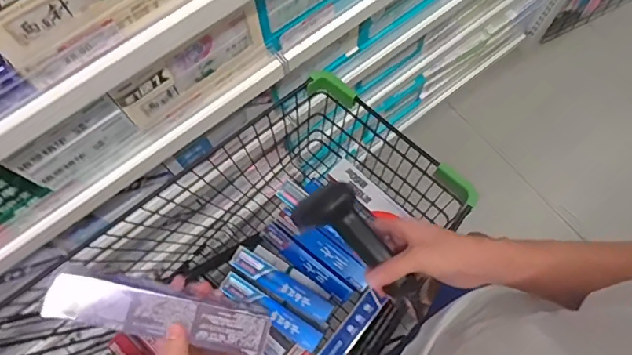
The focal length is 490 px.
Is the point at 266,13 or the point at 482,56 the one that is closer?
the point at 266,13

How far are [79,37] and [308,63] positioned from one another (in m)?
0.505

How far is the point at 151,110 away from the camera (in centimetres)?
69.4

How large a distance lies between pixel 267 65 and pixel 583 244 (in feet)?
1.737

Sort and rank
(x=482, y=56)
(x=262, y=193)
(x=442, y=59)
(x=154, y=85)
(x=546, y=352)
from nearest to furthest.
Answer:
(x=546, y=352) < (x=154, y=85) < (x=262, y=193) < (x=442, y=59) < (x=482, y=56)

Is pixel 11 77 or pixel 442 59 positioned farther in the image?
pixel 442 59

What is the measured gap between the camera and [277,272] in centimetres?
94.0

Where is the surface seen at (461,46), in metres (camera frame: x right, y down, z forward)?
(0.404, -0.364, 1.358)

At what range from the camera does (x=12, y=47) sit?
1.558ft

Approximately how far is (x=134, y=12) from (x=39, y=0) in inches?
3.99

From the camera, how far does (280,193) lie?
986 mm

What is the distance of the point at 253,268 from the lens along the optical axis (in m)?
0.953

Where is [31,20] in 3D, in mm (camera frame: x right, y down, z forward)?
(-268, -148, 468)

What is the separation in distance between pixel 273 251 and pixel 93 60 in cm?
56.5

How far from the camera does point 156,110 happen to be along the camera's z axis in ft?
2.296

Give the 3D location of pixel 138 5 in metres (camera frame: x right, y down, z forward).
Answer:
(-0.192, -0.186, 0.536)

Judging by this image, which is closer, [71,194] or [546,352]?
[546,352]

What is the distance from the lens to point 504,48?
5.143 feet

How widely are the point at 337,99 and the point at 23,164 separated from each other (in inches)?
19.35

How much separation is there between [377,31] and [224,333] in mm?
733

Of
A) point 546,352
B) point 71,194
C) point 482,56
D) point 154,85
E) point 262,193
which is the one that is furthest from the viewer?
point 482,56

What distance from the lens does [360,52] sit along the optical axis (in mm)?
1028

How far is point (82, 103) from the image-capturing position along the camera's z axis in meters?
0.608
